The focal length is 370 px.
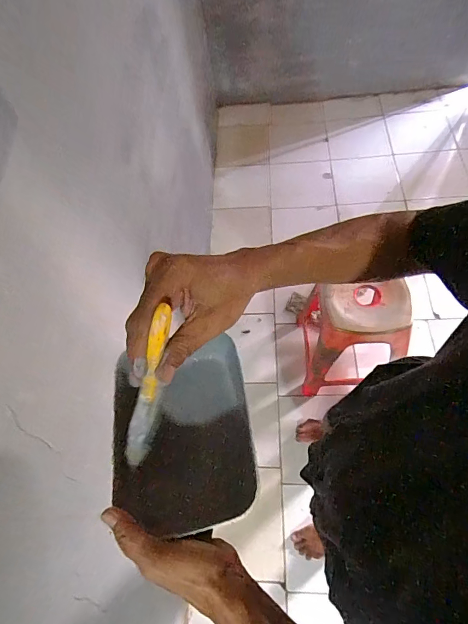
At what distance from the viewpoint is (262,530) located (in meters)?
1.186

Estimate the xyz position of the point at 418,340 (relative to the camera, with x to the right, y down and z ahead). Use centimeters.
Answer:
(71.4, 11.1, 144.5)

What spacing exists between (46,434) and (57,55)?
3.325ft

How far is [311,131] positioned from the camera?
6.134 feet

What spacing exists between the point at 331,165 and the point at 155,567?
71.67 inches

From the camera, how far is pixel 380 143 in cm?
176.8

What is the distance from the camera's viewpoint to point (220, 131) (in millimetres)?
1919

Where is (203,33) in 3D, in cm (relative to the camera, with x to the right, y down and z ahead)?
(-13.7, -125.5, 168.3)

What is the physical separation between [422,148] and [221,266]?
1.881 metres

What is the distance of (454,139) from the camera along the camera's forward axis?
1787mm

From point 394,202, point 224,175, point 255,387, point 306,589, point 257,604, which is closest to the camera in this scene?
point 257,604

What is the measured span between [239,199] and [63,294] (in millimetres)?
1342

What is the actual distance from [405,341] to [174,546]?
35.37 inches

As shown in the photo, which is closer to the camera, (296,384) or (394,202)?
(296,384)

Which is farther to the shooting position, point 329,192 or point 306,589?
point 329,192

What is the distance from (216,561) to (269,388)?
1.065 metres

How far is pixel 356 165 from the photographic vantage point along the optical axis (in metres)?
1.792

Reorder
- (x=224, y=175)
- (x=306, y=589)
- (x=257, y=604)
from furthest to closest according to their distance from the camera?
(x=224, y=175) > (x=306, y=589) > (x=257, y=604)

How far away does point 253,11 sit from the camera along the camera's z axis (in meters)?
1.489

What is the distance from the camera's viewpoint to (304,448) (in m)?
1.305

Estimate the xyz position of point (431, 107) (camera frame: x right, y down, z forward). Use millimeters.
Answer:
(964, -998, 1826)

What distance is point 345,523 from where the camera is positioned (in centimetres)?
42.3

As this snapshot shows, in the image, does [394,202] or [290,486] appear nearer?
[290,486]
